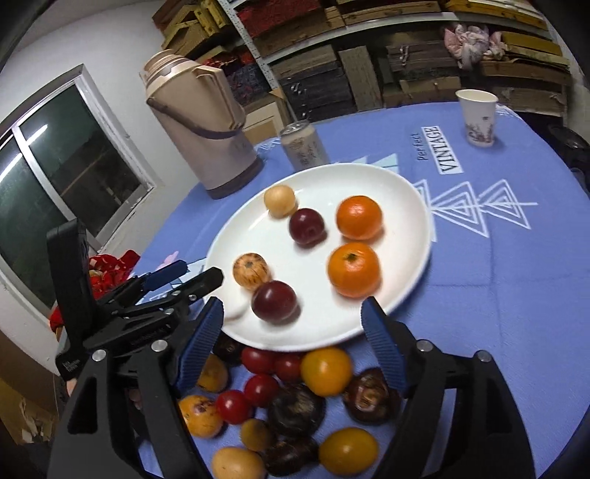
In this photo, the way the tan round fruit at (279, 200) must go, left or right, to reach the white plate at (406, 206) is right.
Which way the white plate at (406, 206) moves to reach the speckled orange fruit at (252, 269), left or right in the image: left.
